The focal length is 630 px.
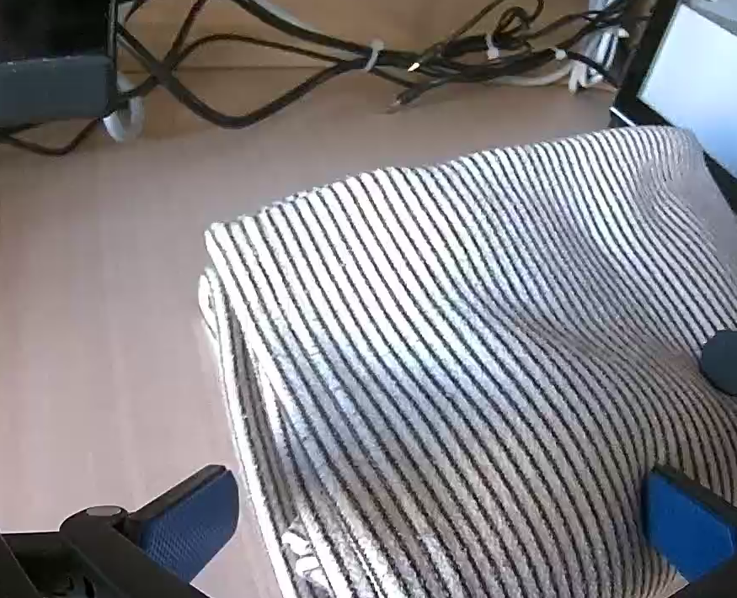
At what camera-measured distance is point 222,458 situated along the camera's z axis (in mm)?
189

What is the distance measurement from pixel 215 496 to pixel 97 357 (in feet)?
0.354

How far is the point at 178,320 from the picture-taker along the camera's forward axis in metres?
0.226

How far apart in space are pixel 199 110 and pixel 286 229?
139 millimetres

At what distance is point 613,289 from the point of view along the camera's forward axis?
0.172 m

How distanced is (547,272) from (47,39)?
0.150 m

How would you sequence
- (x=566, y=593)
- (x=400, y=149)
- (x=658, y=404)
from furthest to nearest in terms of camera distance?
1. (x=400, y=149)
2. (x=658, y=404)
3. (x=566, y=593)

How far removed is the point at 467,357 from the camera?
14.9 centimetres

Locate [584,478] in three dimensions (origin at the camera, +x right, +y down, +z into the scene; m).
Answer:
(0.049, 0.041, 0.134)

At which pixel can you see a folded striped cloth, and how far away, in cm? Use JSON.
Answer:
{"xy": [477, 339], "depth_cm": 15.2}

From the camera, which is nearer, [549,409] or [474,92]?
[549,409]

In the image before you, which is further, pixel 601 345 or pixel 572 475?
pixel 601 345

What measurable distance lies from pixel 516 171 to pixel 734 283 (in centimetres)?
8.3

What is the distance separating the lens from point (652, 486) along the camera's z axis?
0.129m

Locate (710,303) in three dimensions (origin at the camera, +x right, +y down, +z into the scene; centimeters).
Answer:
(10.6, 0.1, 17.6)

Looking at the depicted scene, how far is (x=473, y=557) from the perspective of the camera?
4.89 inches

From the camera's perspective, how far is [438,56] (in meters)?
0.392

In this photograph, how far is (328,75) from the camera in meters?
0.350
